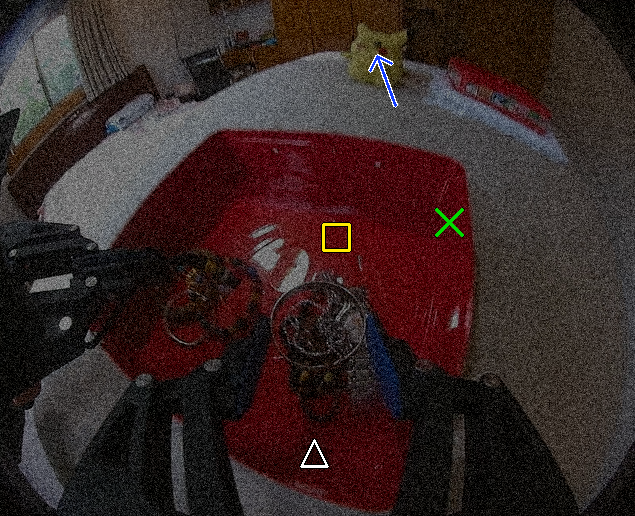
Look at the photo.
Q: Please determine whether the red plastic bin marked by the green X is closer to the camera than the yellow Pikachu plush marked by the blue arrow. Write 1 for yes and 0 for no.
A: 1
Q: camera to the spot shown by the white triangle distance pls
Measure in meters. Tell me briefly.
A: About 0.12 metres from the camera.
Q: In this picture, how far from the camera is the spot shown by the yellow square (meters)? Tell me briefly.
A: About 0.21 metres.
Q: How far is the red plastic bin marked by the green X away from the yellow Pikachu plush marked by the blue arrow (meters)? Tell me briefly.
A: roughly 0.43 metres
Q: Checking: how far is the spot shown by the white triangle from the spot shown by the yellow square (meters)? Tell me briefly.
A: Roughly 0.17 metres in a straight line.
